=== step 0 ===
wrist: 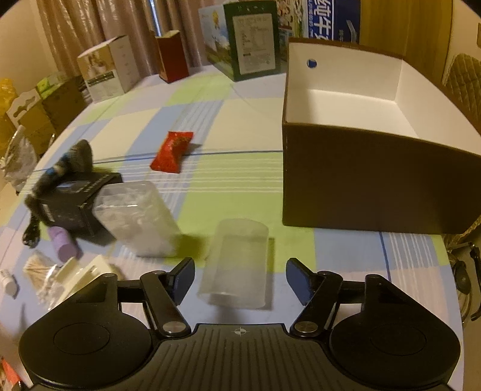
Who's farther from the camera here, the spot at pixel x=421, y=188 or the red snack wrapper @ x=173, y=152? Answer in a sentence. Ranking the spot at pixel x=421, y=188 and the red snack wrapper @ x=173, y=152 by depth, the farther comes out as the red snack wrapper @ x=173, y=152.
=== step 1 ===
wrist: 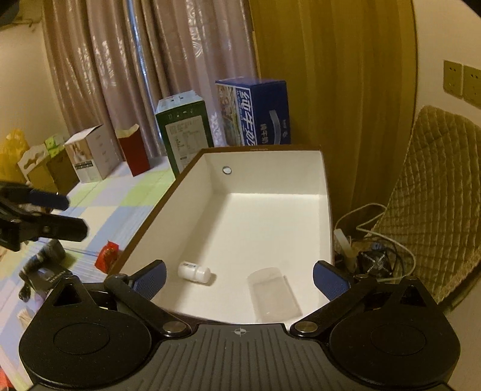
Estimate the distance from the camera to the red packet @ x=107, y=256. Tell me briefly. The depth at the red packet @ x=107, y=256 is 15.3 inches.
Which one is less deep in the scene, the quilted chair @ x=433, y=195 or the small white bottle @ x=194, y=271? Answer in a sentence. Checking the quilted chair @ x=433, y=195 against the small white bottle @ x=194, y=271, the one with less depth is the small white bottle.
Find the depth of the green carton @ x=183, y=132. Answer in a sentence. From the viewpoint of this photo, the green carton @ x=183, y=132 is 20.6 inches away.
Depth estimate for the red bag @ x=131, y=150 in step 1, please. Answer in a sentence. The distance between the lens and the red bag @ x=131, y=150 in step 1 is 25.0 inches.
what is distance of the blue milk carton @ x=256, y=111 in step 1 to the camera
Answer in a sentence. Seen from the camera, the blue milk carton @ x=256, y=111 in step 1 lies at a depth of 17.7 inches.
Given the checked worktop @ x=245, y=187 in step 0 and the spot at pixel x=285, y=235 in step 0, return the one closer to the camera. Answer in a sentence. Between the checked worktop @ x=245, y=187 in step 0 and the spot at pixel x=285, y=235 in step 0, the lens is nearest to the spot at pixel x=285, y=235 in step 0.
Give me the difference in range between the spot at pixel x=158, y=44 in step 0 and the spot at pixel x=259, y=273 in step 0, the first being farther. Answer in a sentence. The additional distance from the camera to the spot at pixel x=158, y=44 in step 0, beyond the spot at pixel x=259, y=273 in step 0, is 9.9 inches.
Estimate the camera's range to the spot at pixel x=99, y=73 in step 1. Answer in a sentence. Relative to the camera, the spot at pixel x=99, y=73 in step 1 sits at a depth of 48.7 inches.
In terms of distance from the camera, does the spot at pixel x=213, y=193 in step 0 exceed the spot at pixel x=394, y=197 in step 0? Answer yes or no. Yes
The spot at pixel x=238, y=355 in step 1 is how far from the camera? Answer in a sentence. Relative to the camera, the spot at pixel x=238, y=355 in step 1 sits at a depth of 1.8 inches.
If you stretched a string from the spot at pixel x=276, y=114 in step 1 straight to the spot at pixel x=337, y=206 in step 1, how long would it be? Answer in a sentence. A straight line from the spot at pixel x=276, y=114 in step 1 to the spot at pixel x=337, y=206 in step 1 would be 18.5 inches long.
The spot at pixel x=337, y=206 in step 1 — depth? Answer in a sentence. From the lens, the spot at pixel x=337, y=206 in step 1 is about 30.8 inches away.
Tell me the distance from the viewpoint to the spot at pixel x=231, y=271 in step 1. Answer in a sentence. The range from the camera to the spot at pixel x=231, y=271 in step 1 is 13.8 inches.
